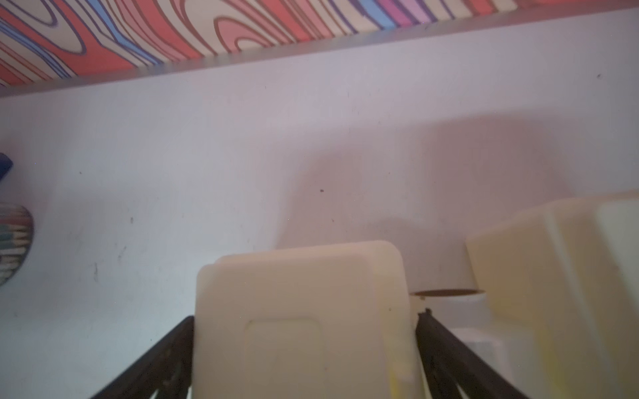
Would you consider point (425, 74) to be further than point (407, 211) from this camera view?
Yes

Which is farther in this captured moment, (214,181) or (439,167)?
(214,181)

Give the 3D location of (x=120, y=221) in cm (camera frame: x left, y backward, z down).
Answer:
(18.3, -21.7, 2.0)

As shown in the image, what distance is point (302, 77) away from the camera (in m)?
0.24

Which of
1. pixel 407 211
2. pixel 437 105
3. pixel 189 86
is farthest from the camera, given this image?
pixel 189 86

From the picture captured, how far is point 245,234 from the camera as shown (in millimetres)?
196

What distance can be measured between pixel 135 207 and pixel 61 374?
137mm

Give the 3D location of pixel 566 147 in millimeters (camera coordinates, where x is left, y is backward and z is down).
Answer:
(-207, -180, -38)

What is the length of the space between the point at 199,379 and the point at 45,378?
0.703 ft

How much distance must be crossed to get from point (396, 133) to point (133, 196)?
0.26 m

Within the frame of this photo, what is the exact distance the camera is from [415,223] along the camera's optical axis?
17.9 centimetres

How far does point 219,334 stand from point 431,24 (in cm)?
31.9

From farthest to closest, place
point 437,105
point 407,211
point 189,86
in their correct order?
point 189,86 → point 437,105 → point 407,211

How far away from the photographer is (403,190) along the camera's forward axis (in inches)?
7.40

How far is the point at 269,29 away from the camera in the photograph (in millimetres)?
249

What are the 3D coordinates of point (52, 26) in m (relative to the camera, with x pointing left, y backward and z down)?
(0.284, -0.246, -0.178)

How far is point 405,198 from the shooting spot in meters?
0.19

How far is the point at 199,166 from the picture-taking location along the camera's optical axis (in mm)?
223

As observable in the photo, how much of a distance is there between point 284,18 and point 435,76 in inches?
6.53

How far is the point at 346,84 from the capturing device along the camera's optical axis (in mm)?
228

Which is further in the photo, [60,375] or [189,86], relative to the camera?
[189,86]

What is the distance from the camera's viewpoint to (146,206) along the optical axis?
21.8 centimetres

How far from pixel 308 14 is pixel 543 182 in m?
0.26
